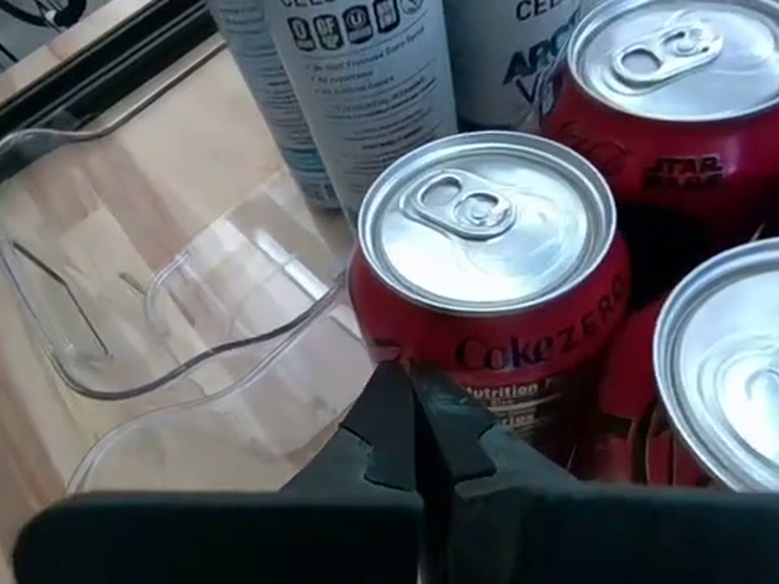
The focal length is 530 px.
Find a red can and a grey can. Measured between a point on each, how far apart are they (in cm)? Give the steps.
Red can: pixel (682, 91), depth ≈ 12.2 cm
Grey can: pixel (364, 55), depth ≈ 15.9 cm
Difference across the image ≈ 7.7 cm
Depth difference = 15.9 - 12.2 = 3.7 cm
Total distance = √(difference across the image² + depth difference²) = √(7.7² + 3.7²) = 8.5 cm
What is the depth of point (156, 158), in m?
0.383
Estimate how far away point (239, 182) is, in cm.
34.2
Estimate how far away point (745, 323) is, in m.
0.090
